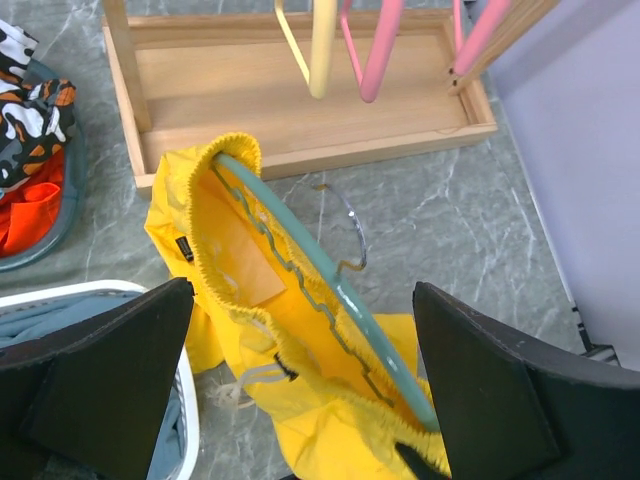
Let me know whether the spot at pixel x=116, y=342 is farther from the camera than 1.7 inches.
Yes
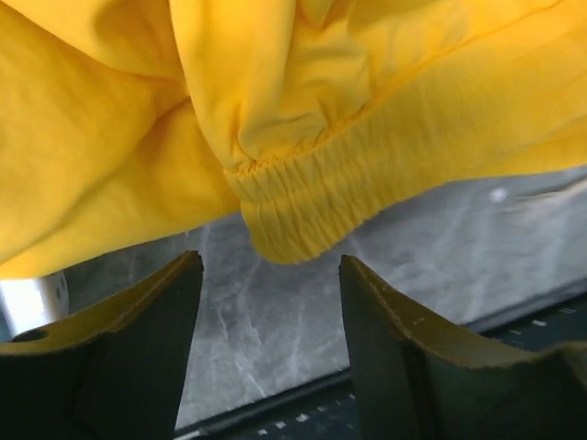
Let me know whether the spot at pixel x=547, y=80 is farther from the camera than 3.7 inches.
Yes
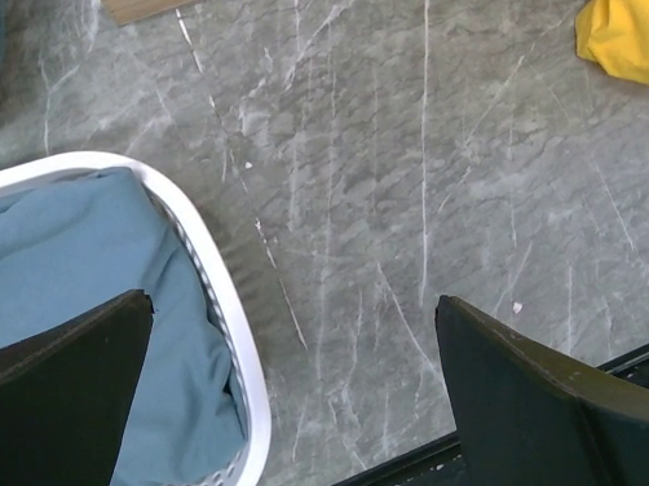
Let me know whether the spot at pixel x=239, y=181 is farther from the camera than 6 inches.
Yes
